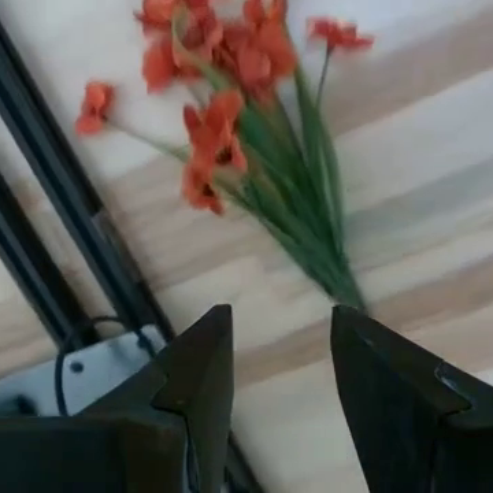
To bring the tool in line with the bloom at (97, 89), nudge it left.
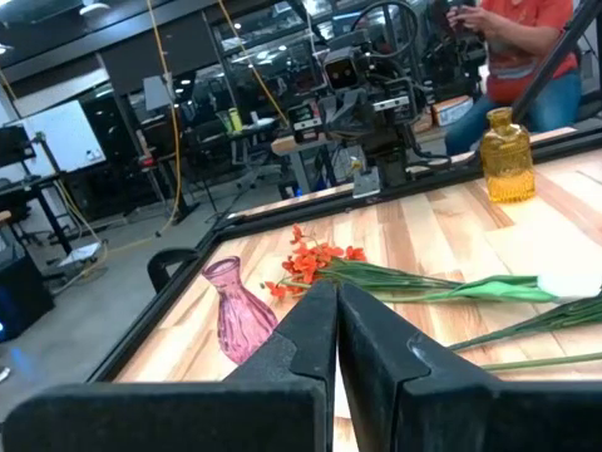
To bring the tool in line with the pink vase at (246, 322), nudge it left.
